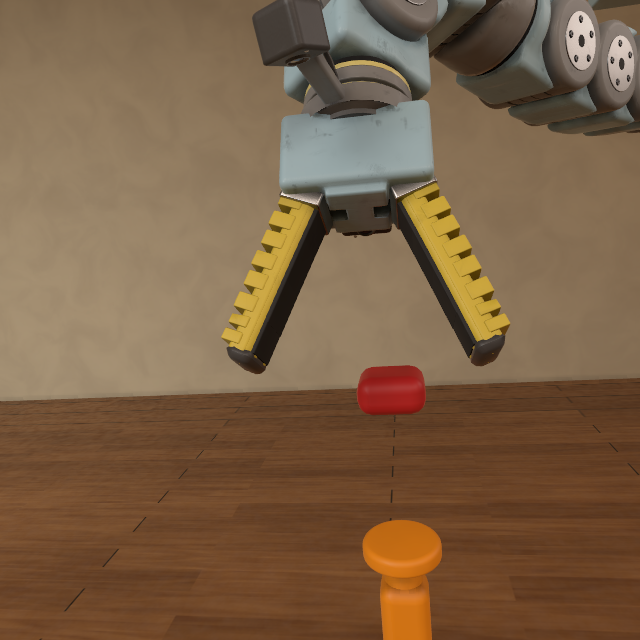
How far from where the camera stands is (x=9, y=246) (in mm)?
4581

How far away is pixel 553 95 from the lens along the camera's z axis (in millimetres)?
490

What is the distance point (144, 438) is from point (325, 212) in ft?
12.076

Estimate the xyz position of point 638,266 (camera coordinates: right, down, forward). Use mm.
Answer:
(2312, -388, 3843)

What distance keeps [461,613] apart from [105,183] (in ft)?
13.108

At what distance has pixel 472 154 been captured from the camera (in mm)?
3873

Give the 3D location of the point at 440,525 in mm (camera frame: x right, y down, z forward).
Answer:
(528, 901, 2320)

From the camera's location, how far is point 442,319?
4.130 metres

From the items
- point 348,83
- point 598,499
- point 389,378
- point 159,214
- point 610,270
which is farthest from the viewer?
point 159,214

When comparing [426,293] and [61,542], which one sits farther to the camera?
[426,293]

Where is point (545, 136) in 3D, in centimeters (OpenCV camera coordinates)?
(160.8, -130.9, 377.7)

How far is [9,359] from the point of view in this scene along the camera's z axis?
15.718 feet

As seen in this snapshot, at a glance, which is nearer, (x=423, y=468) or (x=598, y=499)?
(x=598, y=499)

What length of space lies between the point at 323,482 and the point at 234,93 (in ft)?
9.695

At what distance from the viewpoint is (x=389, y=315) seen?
418.8 centimetres

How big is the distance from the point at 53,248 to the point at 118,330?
0.884 m

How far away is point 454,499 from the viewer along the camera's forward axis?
8.273ft

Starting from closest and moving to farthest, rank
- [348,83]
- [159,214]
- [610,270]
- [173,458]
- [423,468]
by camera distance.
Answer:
[348,83] → [423,468] → [173,458] → [610,270] → [159,214]

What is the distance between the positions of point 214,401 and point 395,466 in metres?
1.912

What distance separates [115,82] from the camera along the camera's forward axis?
417.4 cm

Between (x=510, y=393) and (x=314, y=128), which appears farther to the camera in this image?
(x=510, y=393)

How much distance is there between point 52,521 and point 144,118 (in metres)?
3.027

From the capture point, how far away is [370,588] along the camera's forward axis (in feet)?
6.436
